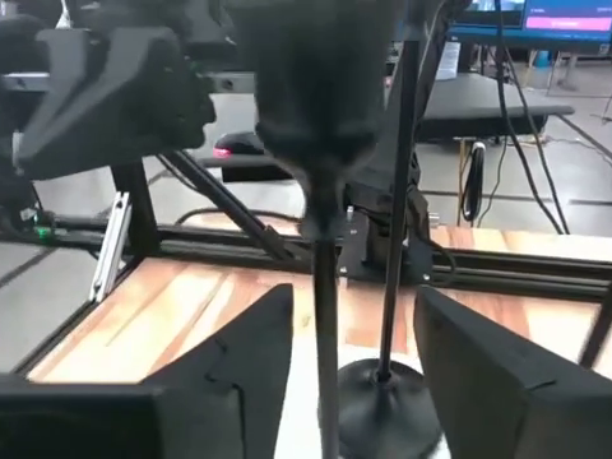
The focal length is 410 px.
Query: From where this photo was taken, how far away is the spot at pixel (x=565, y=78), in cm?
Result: Roughly 450.1 centimetres.
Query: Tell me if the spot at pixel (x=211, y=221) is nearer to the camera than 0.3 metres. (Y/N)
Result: N.
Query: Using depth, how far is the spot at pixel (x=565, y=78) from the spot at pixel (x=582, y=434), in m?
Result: Roughly 5.559 metres.
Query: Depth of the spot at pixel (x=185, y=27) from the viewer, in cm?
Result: Roughly 19.8 centimetres.
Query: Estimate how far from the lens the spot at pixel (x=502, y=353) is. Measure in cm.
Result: Roughly 6.6 centimetres.
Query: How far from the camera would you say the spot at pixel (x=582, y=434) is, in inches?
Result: Roughly 1.8 inches.
